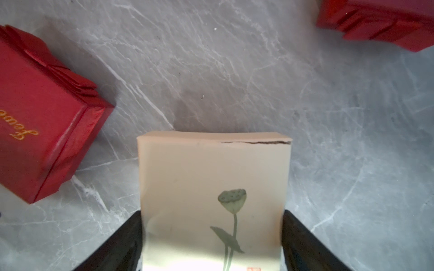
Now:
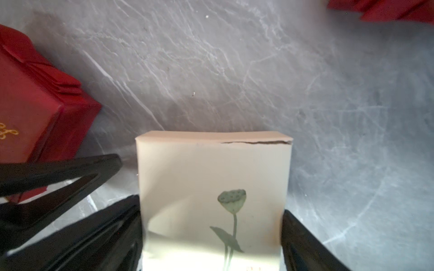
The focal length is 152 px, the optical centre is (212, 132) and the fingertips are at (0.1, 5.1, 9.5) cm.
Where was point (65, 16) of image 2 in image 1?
[79, 22]
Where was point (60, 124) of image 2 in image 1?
[80, 124]
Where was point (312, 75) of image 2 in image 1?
[304, 81]
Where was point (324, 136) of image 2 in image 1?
[315, 133]
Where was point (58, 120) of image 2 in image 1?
[79, 121]
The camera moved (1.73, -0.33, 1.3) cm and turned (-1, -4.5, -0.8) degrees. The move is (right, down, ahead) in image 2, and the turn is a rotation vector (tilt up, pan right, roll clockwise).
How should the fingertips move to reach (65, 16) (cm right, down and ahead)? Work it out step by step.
In image 1: (79, 22)
Lens distortion: small
Corrected for the turn = (79, 22) rotated by (1, 4.5, 0.8) degrees = (99, 23)
Parallax in x = 99 - 65 = 34 px
Pixels from centre = 99 - 212 = -113 px
Depth = (focal length * move right - pixels from centre * move ahead) / parallax = (152 * 1.73 - (-113) * 1.3) / 34 = (262.96 - (-146.9)) / 34 = 409.86 / 34 = 12.1 cm
Right of the camera ~ -11.8 cm
Down from the camera ~ -8.7 cm
From the fingertips = (right, down, depth) - fingertips = (-11.8, -8.7, 12.1) - (0.1, 5.1, 9.5) = (-11.9, -13.8, 2.6) cm
Between the fingers? no
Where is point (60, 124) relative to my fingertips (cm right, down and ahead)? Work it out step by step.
In image 1: (80, 124)
Lens distortion: small
Corrected for the turn = (80, 124) rotated by (1, 4.5, 0.8) degrees = (100, 120)
Parallax in x = 100 - 60 = 40 px
Pixels from centre = 100 - 212 = -112 px
Depth = (focal length * move right - pixels from centre * move ahead) / parallax = (152 * 1.73 - (-112) * 1.3) / 40 = (262.96 - (-145.6)) / 40 = 408.56 / 40 = 10.2 cm
Right of the camera = (x - centre x) * depth / focal length = (60 - 212) * 10.2 / 152 = -10.2 cm
Down from the camera = (y - centre y) * depth / focal length = (124 - 132) * 10.2 / 152 = -0.5 cm
From the fingertips = (right, down, depth) - fingertips = (-10.2, -0.5, 10.2) - (0.1, 5.1, 9.5) = (-10.3, -5.6, 0.7) cm
Between the fingers? no
